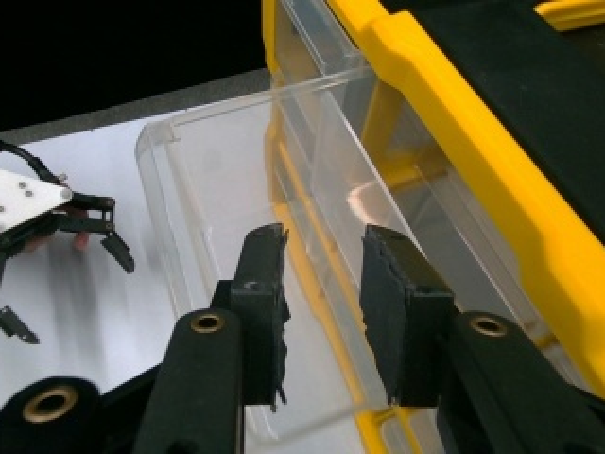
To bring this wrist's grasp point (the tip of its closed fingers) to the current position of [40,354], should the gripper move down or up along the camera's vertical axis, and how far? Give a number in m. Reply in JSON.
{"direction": "down", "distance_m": 0.117}

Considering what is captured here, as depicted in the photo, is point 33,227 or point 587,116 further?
point 33,227

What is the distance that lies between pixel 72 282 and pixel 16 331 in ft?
0.38

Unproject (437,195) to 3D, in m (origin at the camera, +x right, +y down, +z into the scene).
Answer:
(0.081, -0.019, 0.250)

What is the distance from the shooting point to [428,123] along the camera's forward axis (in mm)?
144

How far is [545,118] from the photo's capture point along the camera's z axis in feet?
0.43

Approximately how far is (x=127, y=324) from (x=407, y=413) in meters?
0.28

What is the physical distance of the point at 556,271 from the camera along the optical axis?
0.11 meters

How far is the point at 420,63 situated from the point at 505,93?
29mm

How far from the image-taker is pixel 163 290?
1.396ft

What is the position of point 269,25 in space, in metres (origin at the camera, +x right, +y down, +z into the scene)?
(-0.024, -0.142, 0.288)

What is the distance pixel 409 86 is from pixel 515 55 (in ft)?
0.12

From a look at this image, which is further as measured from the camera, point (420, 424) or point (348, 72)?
point (420, 424)

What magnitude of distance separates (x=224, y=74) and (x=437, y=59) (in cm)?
121.7

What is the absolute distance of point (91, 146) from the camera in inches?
20.28

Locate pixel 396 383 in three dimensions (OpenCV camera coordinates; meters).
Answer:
(0.017, 0.029, 0.077)

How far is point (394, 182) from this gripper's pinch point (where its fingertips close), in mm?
145

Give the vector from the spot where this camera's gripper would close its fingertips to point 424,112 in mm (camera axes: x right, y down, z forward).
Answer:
(39, -46, 31)

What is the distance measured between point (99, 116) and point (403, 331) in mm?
1352

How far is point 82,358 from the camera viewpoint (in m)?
0.38

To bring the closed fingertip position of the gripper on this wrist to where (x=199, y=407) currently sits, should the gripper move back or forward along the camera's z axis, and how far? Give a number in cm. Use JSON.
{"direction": "back", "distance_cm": 6.3}

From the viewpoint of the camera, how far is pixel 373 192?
0.515ft

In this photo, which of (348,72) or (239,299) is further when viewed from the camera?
(348,72)

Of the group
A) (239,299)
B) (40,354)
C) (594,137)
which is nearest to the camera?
(239,299)

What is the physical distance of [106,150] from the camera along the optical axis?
515mm

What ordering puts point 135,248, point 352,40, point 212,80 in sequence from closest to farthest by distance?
point 352,40 → point 135,248 → point 212,80

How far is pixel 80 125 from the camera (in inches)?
47.76
